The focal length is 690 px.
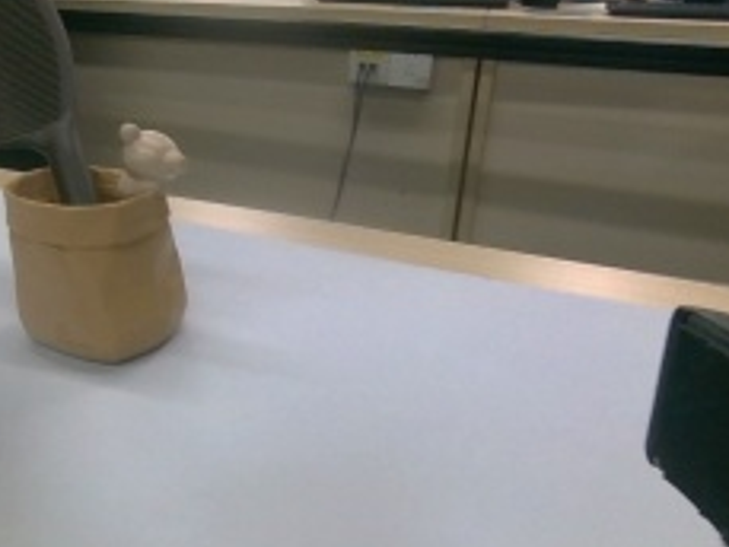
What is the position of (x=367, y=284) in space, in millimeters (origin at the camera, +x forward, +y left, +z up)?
(413, 0, -7)

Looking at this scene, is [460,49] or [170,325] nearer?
[170,325]

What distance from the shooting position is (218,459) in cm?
26.2

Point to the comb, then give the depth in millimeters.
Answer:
(20, 65), 336 millimeters

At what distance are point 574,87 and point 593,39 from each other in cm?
11.6

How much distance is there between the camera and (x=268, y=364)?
0.326 m

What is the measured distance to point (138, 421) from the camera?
27.8cm

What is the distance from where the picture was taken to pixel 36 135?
0.328 metres

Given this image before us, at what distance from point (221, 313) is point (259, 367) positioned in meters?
0.057

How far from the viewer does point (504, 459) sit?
281mm

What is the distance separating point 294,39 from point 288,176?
316 mm

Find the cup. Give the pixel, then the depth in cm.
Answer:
(97, 281), 29.5 cm

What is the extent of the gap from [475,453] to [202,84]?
4.933 feet

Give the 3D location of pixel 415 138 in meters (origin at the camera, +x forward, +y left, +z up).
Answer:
(1.543, -0.103, 0.293)

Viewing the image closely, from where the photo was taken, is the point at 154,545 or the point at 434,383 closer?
the point at 154,545

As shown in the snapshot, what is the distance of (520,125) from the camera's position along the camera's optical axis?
1.486 meters

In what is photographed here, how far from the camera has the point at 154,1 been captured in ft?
4.773

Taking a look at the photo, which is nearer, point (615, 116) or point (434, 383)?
point (434, 383)

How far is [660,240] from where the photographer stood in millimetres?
1497
